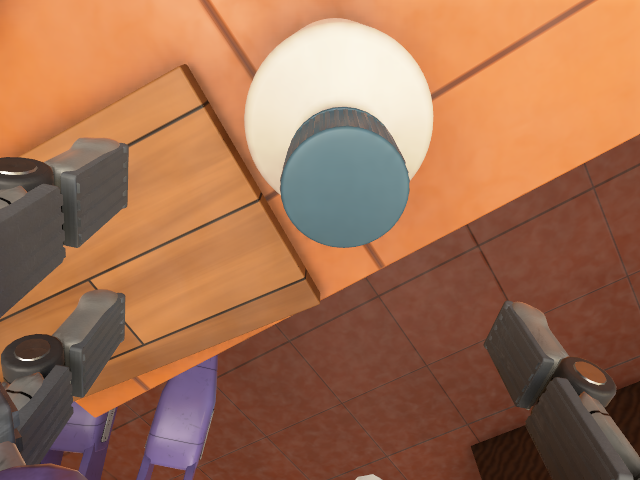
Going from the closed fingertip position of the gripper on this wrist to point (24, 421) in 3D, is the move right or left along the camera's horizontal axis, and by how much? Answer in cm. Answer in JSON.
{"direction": "left", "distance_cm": 6.9}

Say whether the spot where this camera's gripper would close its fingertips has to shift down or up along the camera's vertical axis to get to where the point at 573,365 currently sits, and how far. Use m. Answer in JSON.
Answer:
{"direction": "down", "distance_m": 0.019}

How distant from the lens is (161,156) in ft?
1.094

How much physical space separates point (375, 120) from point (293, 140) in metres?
0.027

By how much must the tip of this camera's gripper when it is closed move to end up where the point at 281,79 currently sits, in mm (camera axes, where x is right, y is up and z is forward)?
(-14, 80, 24)

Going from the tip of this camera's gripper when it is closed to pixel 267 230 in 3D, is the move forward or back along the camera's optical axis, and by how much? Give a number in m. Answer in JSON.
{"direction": "forward", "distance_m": 0.207}

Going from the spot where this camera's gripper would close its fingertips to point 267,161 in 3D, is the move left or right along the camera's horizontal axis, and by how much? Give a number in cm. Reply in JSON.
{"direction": "left", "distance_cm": 2.2}

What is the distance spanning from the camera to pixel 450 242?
1393 millimetres

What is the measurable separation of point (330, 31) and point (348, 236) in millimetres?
92

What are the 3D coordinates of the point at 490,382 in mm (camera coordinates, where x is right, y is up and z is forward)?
(635, -531, 1657)

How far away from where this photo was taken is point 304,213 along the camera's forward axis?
0.435ft

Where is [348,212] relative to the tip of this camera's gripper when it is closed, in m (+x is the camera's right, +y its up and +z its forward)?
(0.010, 0.025, -0.021)

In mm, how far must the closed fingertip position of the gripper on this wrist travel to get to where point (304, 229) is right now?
27

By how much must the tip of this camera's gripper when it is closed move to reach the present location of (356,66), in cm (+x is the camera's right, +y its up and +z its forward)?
(1.5, 8.3, 1.7)

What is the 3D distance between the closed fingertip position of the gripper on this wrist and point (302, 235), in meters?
0.230

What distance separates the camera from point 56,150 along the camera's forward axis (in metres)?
0.332

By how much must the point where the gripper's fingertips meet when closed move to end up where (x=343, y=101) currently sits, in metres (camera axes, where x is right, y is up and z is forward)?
(0.010, 0.067, 0.011)

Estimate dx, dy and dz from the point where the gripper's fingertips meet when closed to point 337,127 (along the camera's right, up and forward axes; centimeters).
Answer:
(0.6, 4.7, -3.2)

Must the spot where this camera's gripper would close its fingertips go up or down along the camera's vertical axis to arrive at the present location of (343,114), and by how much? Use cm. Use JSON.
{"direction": "up", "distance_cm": 5.5}

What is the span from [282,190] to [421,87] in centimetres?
9.1
